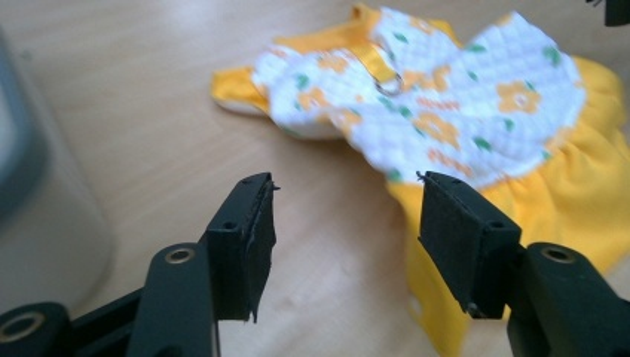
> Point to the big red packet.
Not in this picture.
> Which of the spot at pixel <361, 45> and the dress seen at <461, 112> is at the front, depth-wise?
The dress seen at <461, 112>.
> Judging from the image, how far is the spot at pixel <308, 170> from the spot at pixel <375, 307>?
9.8 centimeters.
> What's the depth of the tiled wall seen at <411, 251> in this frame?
No tiled wall in view.
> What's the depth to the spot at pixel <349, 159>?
22.9 centimeters.
